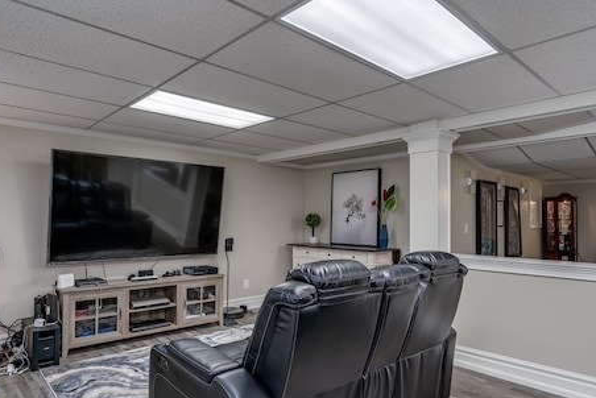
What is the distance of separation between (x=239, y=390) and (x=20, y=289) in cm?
320

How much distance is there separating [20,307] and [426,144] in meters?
4.28

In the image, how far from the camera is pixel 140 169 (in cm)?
402

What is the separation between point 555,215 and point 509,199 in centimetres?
252

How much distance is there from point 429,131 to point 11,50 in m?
3.30

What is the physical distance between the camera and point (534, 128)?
3.75m

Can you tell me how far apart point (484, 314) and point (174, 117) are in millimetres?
3399

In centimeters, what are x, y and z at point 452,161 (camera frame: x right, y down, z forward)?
(171, -41, 450)

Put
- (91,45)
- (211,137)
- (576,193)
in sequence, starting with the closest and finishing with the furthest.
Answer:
(91,45)
(211,137)
(576,193)

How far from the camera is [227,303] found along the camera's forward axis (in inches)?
202

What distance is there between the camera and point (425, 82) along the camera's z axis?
2742 mm

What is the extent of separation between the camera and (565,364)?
3.19m

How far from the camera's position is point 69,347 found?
3.28 m

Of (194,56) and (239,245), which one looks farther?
(239,245)

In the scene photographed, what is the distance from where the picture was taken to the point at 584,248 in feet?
25.6

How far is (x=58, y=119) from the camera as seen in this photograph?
11.4 feet

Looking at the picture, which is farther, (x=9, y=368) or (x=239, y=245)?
(x=239, y=245)

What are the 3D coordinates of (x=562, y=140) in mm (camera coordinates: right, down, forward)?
(2496, -547, 3954)

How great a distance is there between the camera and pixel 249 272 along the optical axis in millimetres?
5495

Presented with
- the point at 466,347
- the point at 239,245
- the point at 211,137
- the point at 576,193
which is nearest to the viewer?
the point at 466,347

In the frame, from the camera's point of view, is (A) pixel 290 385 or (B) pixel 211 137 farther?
(B) pixel 211 137

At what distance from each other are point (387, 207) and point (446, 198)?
1258 mm

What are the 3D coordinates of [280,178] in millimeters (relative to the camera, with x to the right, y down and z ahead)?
(-305, -307, 5935)
